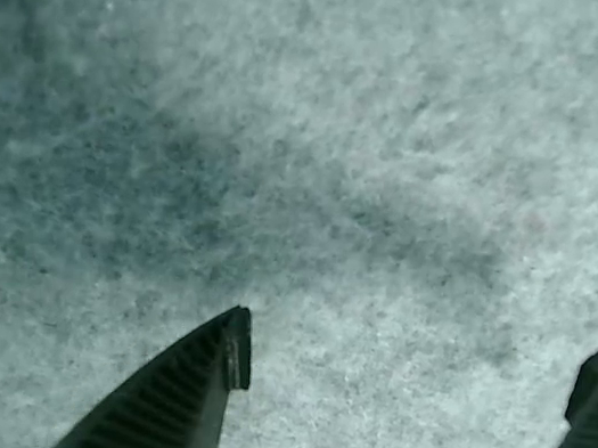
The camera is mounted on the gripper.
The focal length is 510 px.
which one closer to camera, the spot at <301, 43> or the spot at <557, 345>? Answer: The spot at <301, 43> sits closer.
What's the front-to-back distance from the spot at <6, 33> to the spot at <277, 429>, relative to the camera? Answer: Roughly 0.026 m farther from the camera.
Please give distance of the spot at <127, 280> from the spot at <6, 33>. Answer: Straight line: 0.063 m.
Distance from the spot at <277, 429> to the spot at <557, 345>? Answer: roughly 0.078 m
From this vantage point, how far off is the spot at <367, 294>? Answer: It's about 0.133 m away.
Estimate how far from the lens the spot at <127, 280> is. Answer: Maybe 0.130 m.
